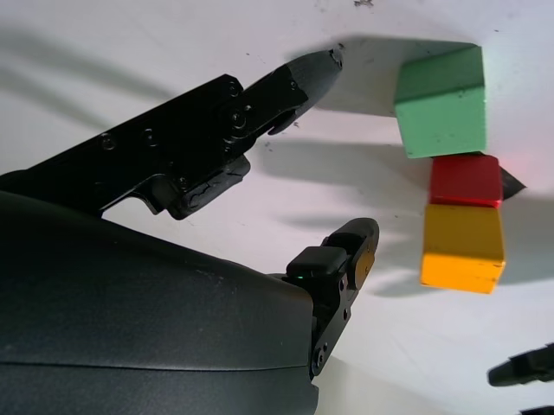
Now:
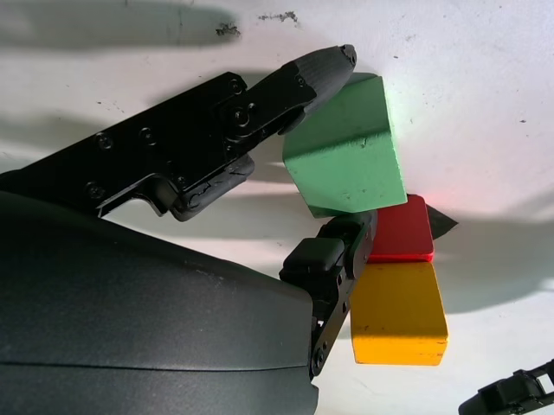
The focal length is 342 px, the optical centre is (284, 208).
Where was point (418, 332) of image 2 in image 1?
[479, 255]
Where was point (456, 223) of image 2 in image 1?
[525, 187]
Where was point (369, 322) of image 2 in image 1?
[438, 244]
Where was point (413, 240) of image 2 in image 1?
[484, 189]
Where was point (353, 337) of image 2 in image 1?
[424, 255]
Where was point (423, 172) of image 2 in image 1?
[502, 135]
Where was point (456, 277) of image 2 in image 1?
[516, 244]
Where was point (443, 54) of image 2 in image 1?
[540, 29]
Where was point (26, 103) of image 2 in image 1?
[192, 50]
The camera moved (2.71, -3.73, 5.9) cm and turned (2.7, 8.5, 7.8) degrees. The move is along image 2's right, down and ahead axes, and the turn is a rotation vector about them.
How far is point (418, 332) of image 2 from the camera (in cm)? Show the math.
Same point in image 1: (479, 255)
Lens distortion: small
Corrected for the turn = (479, 255) rotated by (-2.7, -8.5, -7.8) degrees = (423, 246)
Disparity in y = 246 - 332 = -86 px
Pixels from centre = 246 - 208 = 38 px
Depth = (focal length · move down - pixels from centre · move ahead) / disparity = (342 · (-3.73) - 38 · 5.9) / (-86) = (-1275.66 - 224.2) / (-86) = -1499.86 / (-86) = 17.4 cm
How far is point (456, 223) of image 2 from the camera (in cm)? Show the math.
Same point in image 1: (525, 187)
Lens distortion: small
Corrected for the turn = (525, 187) rotated by (-2.7, -8.5, -7.8) degrees = (452, 178)
Disparity in y = 178 - 223 = -45 px
Pixels from centre = 178 - 208 = -30 px
Depth = (focal length · move down - pixels from centre · move ahead) / disparity = (342 · (-3.73) - (-30) · 5.9) / (-45) = (-1275.66 - (-177)) / (-45) = -1098.66 / (-45) = 24.4 cm
